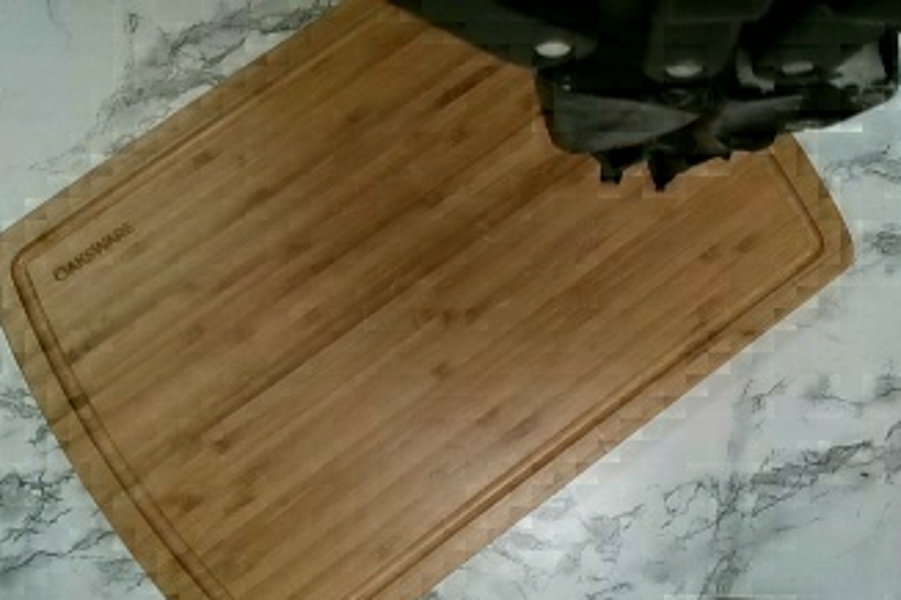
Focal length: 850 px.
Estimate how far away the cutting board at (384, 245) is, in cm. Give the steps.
Physical span ≈ 29.2 cm
Opposite edges: (248, 69), (566, 481)
Span in the image = √((566 − 248)² + (481 − 69)²) = 520 px
Depth = focal length × physical span / span in the image = 850 × 29.2 / 520 = 47.7 cm
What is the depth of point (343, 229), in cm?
46.9
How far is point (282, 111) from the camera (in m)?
0.481
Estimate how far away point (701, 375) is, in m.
0.462
